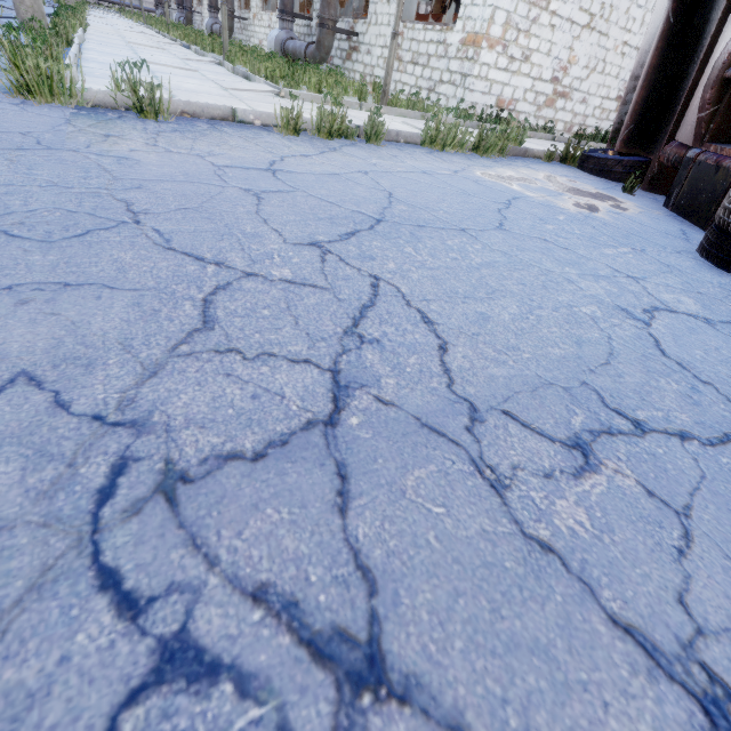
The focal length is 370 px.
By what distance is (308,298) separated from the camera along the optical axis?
149cm

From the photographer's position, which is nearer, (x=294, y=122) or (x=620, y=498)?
(x=620, y=498)

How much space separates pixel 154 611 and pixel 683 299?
296 centimetres

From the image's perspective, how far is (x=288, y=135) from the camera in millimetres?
4066

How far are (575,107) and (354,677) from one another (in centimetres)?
1423

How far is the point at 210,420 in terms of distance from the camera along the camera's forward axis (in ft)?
3.08

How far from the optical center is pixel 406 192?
121 inches

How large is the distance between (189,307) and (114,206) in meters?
1.02

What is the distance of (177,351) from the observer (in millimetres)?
1114

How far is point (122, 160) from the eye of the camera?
2.40 meters

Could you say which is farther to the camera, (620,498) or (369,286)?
(369,286)

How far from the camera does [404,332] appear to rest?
4.65 ft

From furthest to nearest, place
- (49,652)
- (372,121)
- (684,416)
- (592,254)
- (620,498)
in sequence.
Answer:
(372,121) > (592,254) > (684,416) > (620,498) > (49,652)

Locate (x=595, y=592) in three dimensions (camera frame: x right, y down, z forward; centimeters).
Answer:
(49, 48, 78)

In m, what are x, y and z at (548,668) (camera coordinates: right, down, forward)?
(0.33, 0.55, 0.66)

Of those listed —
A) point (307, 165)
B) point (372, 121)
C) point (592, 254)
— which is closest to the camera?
point (592, 254)

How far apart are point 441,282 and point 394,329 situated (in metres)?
0.56

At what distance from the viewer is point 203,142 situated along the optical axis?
3.15 m

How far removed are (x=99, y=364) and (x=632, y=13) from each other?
581 inches

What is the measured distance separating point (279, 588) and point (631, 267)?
9.81ft

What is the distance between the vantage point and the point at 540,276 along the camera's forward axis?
2.13 metres

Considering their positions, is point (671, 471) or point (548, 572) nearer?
point (548, 572)

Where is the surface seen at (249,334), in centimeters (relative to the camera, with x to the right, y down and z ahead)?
(-39, -11, 124)
